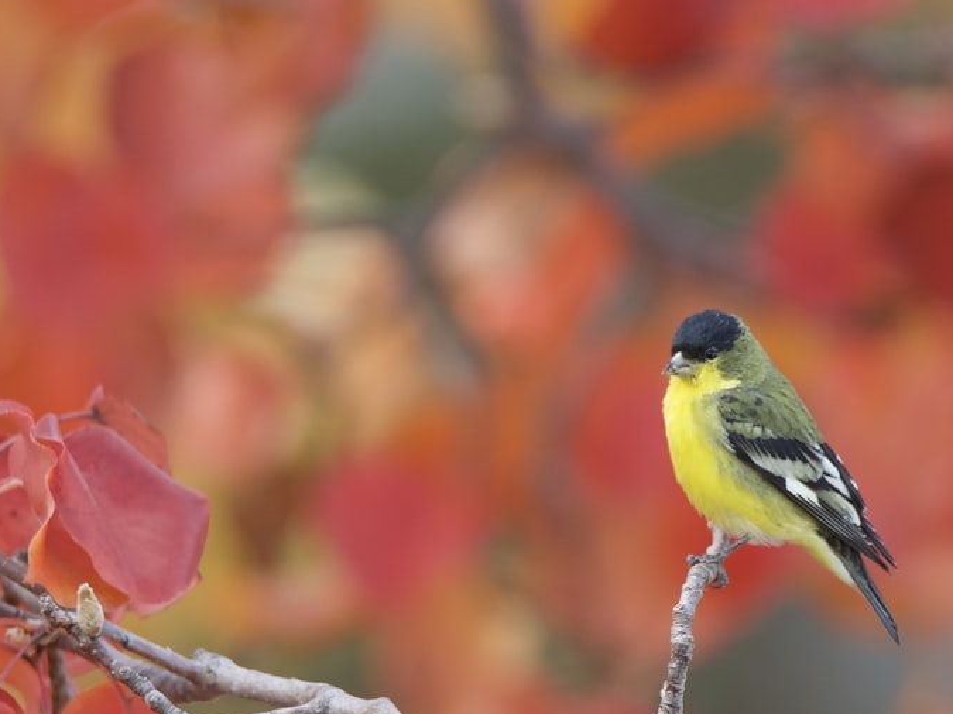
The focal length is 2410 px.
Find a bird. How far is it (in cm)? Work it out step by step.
Pixel: (761, 456)
Edges: (674, 335), (897, 642)
Size in pixels = √((897 − 674)² + (642 − 335)²) = 379 px
Actual size ≈ 11.6 cm
Depth = focal length × actual size ÷ size in pixels = 2410 × 11.6 ÷ 379 = 73.8 cm
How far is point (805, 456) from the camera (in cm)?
73.9
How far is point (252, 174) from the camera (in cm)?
91.4
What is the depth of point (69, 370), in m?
0.92
